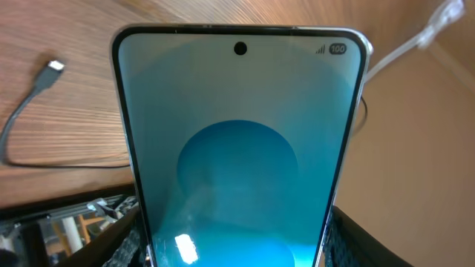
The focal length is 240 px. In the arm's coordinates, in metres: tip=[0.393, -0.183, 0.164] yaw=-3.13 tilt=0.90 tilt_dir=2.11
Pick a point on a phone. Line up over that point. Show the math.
Phone: at (240, 93)
Going straight down, the gripper lands at: (235, 219)
Error right in the picture ≈ 0.018 m
Error up in the picture ≈ 0.040 m
Picture right, in the arm's axes = (cos(yaw), sin(yaw)) = (cos(-3.13), sin(-3.13)) = (-1.000, -0.012)
Picture up, in the arm's axes = (-sin(yaw), cos(yaw)) = (0.012, -1.000)
Move = error right * picture right + error up * picture up = 0.018 * (-1.000, -0.012) + 0.040 * (0.012, -1.000) = (-0.018, -0.040) m
New position = tip + move = (0.393, -0.183) + (-0.018, -0.040) = (0.375, -0.223) m
Length of the move = sqrt((-0.018)^2 + (-0.040)^2) = 0.044 m
Lined up before the move (within 0.02 m)? 0.044 >= 0.02, so no
